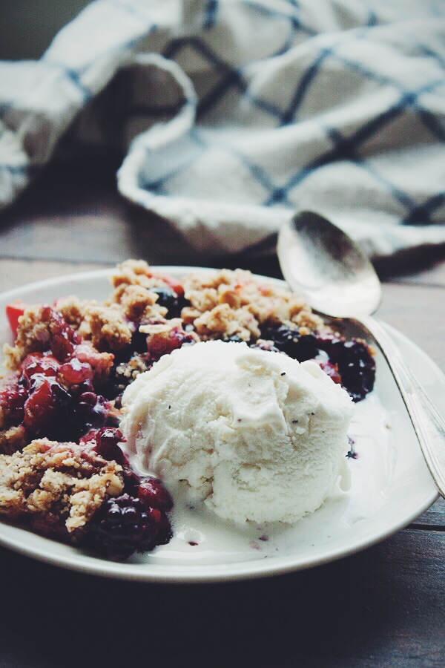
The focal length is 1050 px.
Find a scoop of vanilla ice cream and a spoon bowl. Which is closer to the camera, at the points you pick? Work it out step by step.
Scoop of vanilla ice cream: pixel (239, 430), depth: about 27.7 cm
Spoon bowl: pixel (327, 267), depth: about 37.3 cm
Compare the depths: 27.7 < 37.3
Closer: scoop of vanilla ice cream
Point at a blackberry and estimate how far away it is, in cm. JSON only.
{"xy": [128, 528], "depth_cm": 26.0}
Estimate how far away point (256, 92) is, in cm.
46.1
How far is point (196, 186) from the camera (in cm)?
43.6
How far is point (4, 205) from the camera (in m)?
0.433
